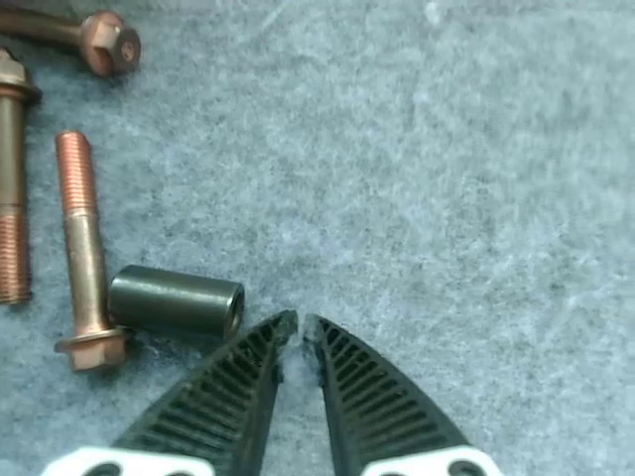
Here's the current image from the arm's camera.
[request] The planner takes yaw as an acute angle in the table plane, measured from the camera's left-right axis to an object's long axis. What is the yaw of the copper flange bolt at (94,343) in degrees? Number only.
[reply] 82
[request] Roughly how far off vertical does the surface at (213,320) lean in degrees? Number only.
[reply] 72
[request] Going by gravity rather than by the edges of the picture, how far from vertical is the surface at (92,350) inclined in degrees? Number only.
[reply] 85
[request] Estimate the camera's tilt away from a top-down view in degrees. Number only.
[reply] 9
